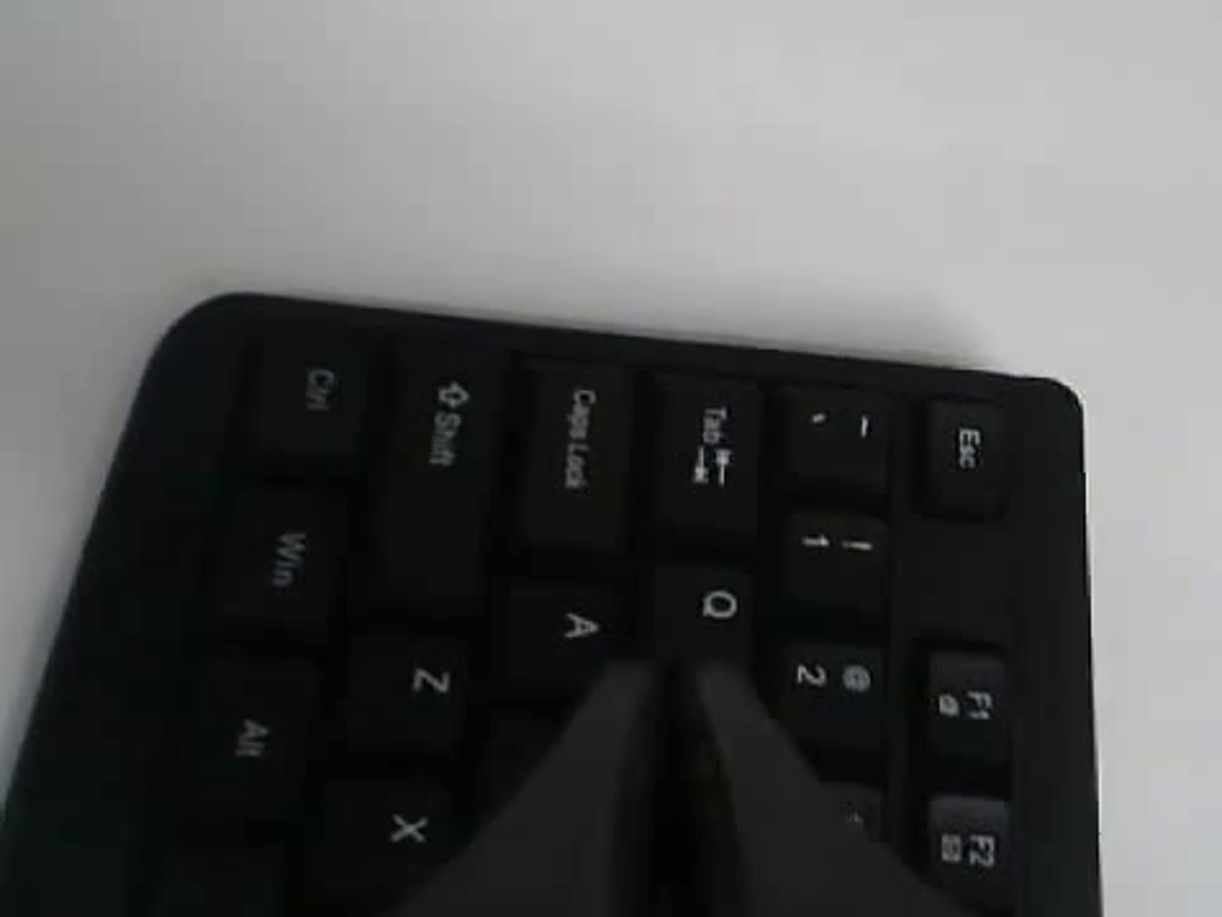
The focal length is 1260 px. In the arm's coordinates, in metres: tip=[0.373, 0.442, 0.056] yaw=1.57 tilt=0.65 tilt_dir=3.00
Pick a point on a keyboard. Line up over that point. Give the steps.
Keyboard: at (383, 532)
Spot straight below the gripper: (602, 825)
Offset right in the picture ≈ -0.033 m
Offset up in the picture ≈ 0.037 m
Picture right, in the arm's axes = (cos(yaw), sin(yaw)) = (cos(1.57), sin(1.57)) = (0.001, 1.000)
Picture up, in the arm's axes = (-sin(yaw), cos(yaw)) = (-1.000, 0.001)
Move = offset right × picture right + offset up × picture up = -0.033 × (0.001, 1.000) + 0.037 × (-1.000, 0.001) = (-0.037, -0.033) m
Target = tip + move = (0.373, 0.442) + (-0.037, -0.033) = (0.336, 0.409) m
Length of the move = √((-0.037)² + (-0.033)²) = 0.050 m
Lined up to begin with (within 0.02 m)? 0.050 ≥ 0.02, so no
